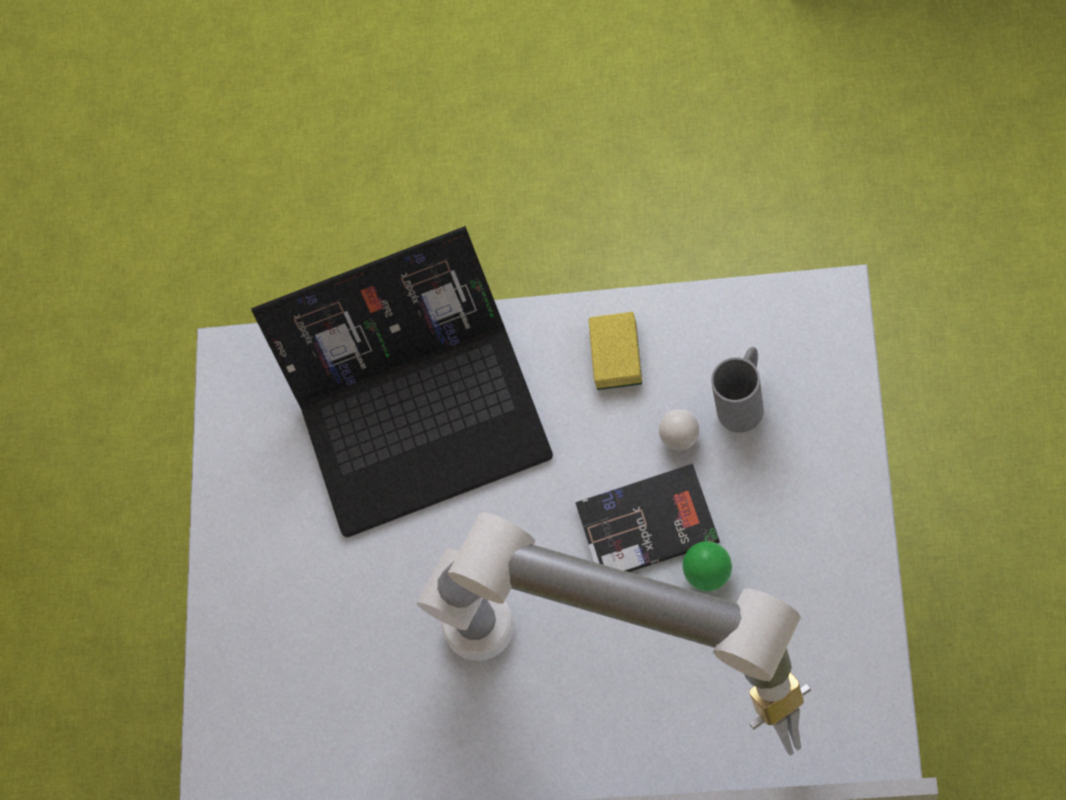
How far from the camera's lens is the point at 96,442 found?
3698 millimetres

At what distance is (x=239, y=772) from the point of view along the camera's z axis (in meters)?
2.717

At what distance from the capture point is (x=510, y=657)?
8.925 feet

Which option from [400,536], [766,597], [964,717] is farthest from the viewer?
[964,717]

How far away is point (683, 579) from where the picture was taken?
2.725 meters

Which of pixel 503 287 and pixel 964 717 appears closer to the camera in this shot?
pixel 964 717

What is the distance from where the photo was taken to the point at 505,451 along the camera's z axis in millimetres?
2825

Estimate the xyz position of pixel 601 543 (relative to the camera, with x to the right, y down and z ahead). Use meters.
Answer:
(0.095, 0.197, 2.750)

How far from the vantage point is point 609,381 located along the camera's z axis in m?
2.826

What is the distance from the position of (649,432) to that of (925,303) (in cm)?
93.3

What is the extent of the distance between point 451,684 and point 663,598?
54.6 centimetres

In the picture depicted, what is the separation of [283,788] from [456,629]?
31.4 cm

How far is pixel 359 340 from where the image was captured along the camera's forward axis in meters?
2.845

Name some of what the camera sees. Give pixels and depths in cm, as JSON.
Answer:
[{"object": "book", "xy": [648, 520], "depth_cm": 275.3}, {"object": "laptop", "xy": [405, 381], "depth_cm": 288.9}]

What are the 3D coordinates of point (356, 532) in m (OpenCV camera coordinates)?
(-0.248, 0.186, 2.814)

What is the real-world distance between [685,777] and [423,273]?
0.778 metres

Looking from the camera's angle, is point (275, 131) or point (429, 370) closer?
point (429, 370)

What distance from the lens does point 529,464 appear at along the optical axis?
281.2 centimetres
